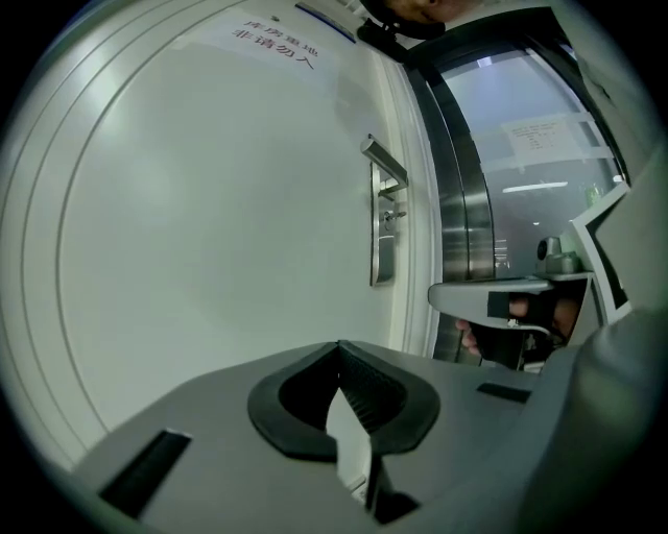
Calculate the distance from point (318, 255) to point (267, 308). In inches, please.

3.7

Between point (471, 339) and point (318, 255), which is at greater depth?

point (318, 255)

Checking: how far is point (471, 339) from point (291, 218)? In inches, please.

9.5

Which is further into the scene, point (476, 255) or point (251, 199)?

point (476, 255)

